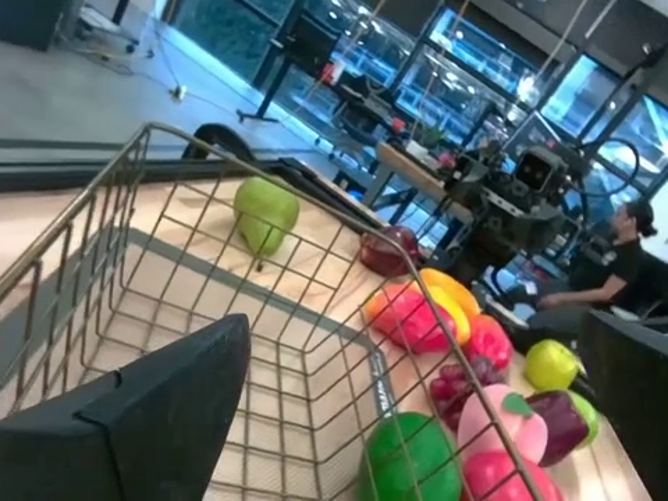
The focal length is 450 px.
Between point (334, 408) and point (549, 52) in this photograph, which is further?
point (549, 52)

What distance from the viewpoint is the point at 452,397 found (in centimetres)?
42.2

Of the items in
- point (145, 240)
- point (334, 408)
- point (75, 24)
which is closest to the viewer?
point (334, 408)

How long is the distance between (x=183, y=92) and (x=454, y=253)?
3.370 meters

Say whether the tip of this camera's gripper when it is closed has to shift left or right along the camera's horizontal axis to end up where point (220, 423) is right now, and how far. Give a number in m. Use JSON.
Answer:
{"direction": "left", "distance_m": 0.043}

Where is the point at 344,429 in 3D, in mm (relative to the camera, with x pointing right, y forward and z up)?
(9, 342, -137)

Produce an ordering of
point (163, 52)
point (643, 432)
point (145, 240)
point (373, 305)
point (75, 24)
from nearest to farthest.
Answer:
point (643, 432), point (145, 240), point (373, 305), point (75, 24), point (163, 52)

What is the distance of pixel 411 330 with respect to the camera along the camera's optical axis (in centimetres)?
49.3

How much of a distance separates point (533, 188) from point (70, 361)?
1.727ft

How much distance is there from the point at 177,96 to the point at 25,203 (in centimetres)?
351.4

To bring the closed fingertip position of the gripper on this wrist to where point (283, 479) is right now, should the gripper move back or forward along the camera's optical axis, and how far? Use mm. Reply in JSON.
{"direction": "forward", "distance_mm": 168}

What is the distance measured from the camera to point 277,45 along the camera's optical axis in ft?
12.323

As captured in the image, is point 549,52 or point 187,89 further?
point 187,89

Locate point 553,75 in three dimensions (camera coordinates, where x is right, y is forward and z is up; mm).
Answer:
(1665, 3283, 1328)

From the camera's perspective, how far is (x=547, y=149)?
60.3cm

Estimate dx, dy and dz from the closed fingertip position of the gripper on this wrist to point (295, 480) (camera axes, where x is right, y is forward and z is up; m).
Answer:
(-0.043, 0.173, -0.123)

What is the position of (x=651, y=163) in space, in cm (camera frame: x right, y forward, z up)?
(240.2, 319.0, 65.9)

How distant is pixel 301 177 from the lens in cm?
81.2

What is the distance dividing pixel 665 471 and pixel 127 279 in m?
0.354

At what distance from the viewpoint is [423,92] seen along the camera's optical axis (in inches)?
140.39

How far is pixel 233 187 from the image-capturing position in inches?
24.16

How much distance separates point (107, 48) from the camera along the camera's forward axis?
3346mm

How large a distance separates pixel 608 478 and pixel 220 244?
524 millimetres

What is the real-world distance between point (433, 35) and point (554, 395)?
359.8cm

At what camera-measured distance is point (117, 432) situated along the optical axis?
6.4 centimetres

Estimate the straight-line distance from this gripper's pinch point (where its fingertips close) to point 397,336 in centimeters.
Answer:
39.5

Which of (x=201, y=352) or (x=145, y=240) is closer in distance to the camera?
(x=201, y=352)
